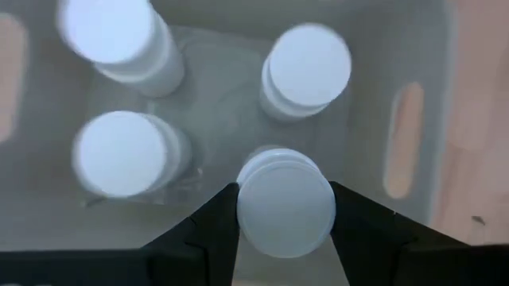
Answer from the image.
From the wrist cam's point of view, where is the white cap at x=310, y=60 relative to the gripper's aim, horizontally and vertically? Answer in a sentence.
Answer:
Move the gripper 1.3 cm to the right and 5.2 cm up.
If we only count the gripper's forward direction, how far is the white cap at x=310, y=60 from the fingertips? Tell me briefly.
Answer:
The white cap at x=310, y=60: 2.2 cm.
